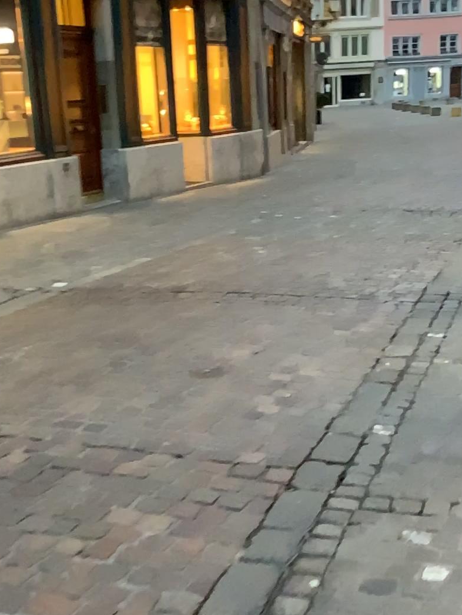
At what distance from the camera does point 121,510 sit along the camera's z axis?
9.77 feet

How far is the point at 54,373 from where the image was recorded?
14.5ft

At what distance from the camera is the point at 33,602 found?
244 cm

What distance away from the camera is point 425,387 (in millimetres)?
4141

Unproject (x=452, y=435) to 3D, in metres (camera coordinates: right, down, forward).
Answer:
(0.84, 0.49, 3.56)

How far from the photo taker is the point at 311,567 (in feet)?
8.56

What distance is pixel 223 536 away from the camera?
2.81m

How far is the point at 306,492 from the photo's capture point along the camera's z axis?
3109 millimetres

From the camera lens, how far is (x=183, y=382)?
422 cm

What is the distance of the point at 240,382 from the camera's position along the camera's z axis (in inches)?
165
